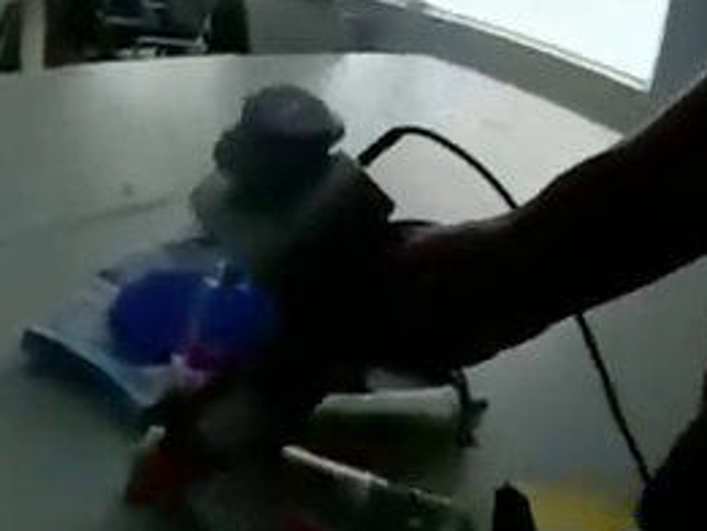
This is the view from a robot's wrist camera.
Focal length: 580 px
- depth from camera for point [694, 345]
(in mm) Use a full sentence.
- Seen from the camera, point [694, 345] lies at a depth of 562 millimetres.
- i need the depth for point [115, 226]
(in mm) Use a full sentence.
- Measured from the camera, point [115, 226] is 499 millimetres away.
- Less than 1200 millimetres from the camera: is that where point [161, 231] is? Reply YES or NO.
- YES
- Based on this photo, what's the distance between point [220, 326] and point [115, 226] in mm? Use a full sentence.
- The Euclidean distance from point [220, 326] to point [115, 226] measures 178 millimetres.
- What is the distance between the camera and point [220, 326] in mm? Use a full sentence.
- Point [220, 326] has a depth from the camera of 402 millimetres.
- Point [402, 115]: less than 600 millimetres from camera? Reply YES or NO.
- NO
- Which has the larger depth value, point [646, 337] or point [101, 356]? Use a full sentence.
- Measured from the camera, the farther of point [646, 337] and point [101, 356] is point [646, 337].
